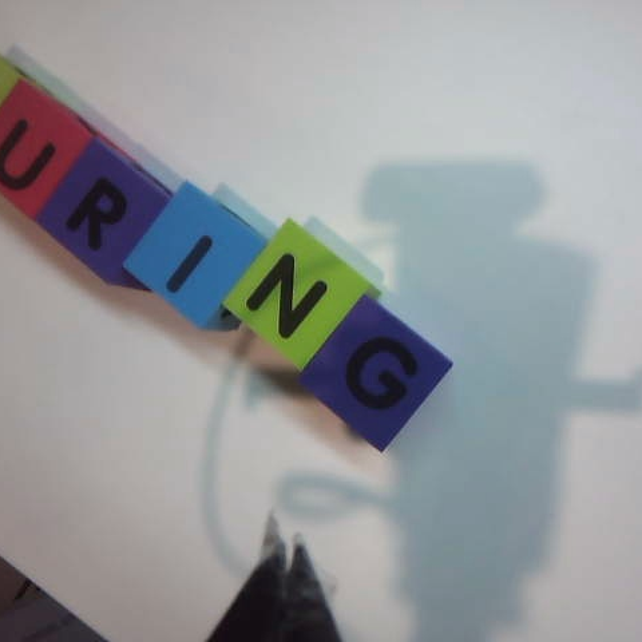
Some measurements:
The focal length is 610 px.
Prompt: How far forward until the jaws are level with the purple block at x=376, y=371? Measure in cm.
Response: 15.3 cm

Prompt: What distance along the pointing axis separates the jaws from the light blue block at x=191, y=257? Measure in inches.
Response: 7.6 in

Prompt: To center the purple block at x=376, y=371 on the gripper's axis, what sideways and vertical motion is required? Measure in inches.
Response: right by 0.8 in, down by 3.0 in

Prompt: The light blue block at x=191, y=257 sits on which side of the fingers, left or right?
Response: left

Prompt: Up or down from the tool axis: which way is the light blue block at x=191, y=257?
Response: down

